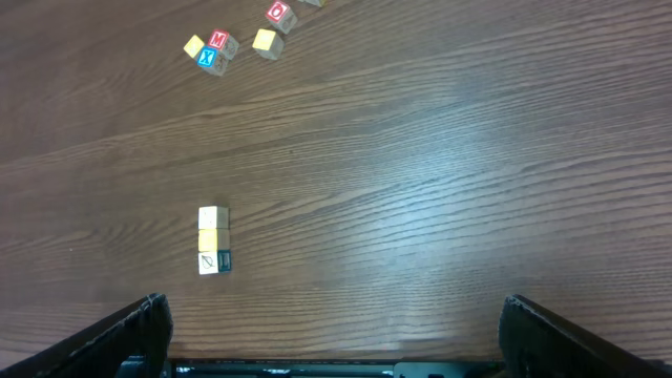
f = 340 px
Query: gap between jaw tips and the cream cube @ x=213, y=214?
Result: About 16.3 in.
